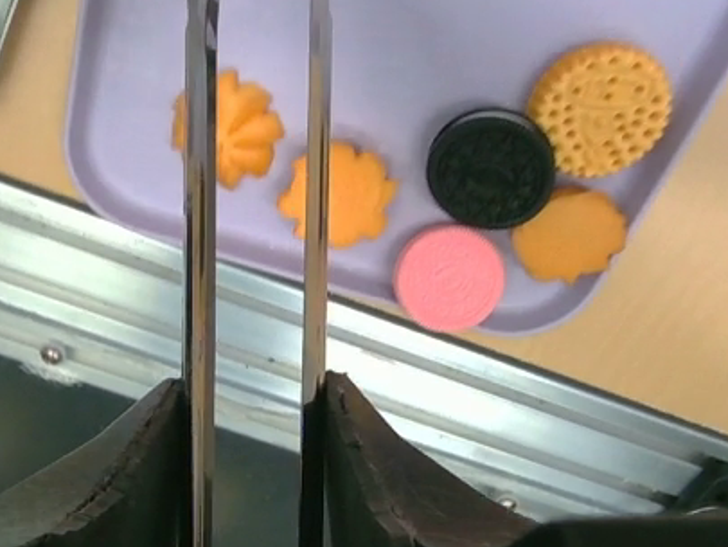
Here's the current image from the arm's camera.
After mirroring the image left-to-right, which would appear higher, the black round at column 489, row 171 or the pink round at column 450, row 270?
the black round

If the black round at column 489, row 171 were nudged slightly to the left in the image, would the gap between it and the orange flower cookie at column 362, row 189 in the photo shrink?
yes

Looking from the camera, where would a wedge on the orange flower cookie at column 362, row 189 stop it from drifting sideways into the black round at column 489, row 171, left or right?
right

Printing this photo line by line beginning at the top, would the black round at column 489, row 171 start printing later than the pink round at column 450, row 270?
no

